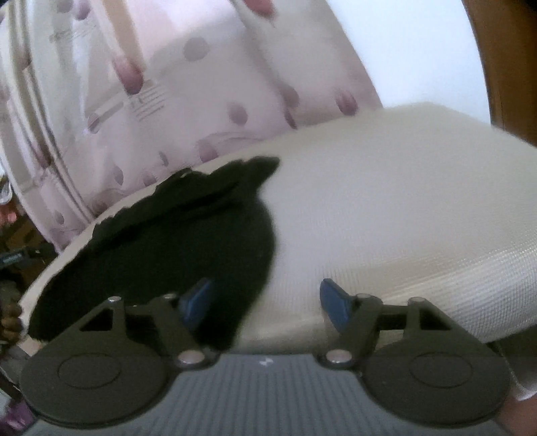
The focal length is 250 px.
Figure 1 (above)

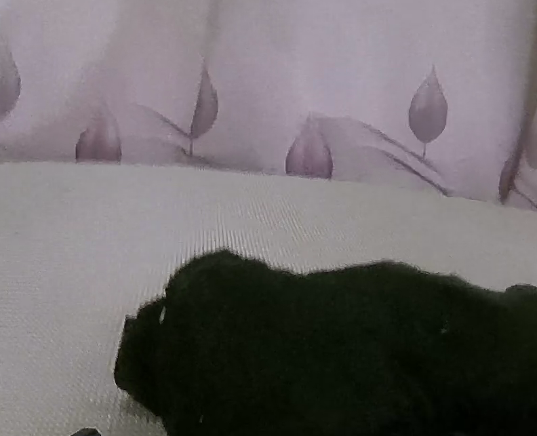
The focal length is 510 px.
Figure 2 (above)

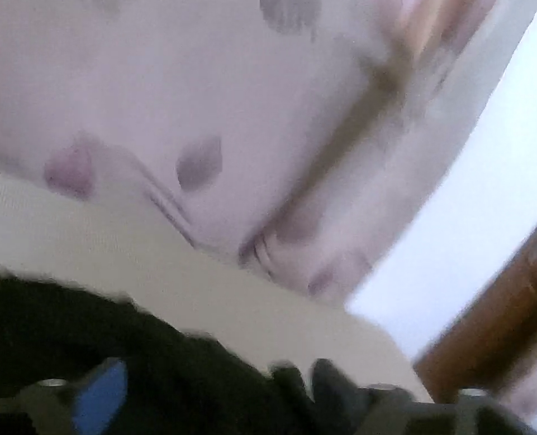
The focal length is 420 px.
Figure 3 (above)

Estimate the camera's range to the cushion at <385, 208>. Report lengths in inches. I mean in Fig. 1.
9.5 in

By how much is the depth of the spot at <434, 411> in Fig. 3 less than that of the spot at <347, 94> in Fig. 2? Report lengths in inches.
19.8 in

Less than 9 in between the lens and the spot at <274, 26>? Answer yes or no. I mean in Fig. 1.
no

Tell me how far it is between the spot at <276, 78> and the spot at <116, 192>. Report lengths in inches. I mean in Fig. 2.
8.6 in

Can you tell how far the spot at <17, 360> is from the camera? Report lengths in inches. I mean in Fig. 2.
8.8 in

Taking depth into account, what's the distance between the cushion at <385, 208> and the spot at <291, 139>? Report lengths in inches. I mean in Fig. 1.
16.3 in

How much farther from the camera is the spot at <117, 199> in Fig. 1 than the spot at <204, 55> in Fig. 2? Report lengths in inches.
13.0 in

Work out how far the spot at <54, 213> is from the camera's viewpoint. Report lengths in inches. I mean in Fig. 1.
37.5 in

